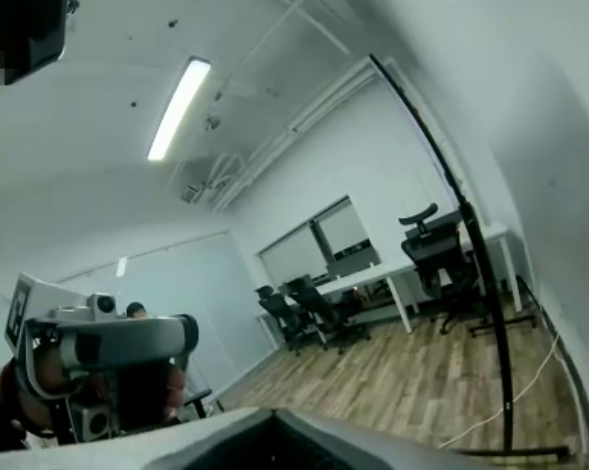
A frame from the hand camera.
Looking through the camera, point (255, 188) is about 3.12 m away.
Behind point (395, 199), at a greater camera distance, sits point (211, 106), by 0.38 m.
Of point (205, 145) and point (109, 215), the more distant from the viewpoint is point (205, 145).
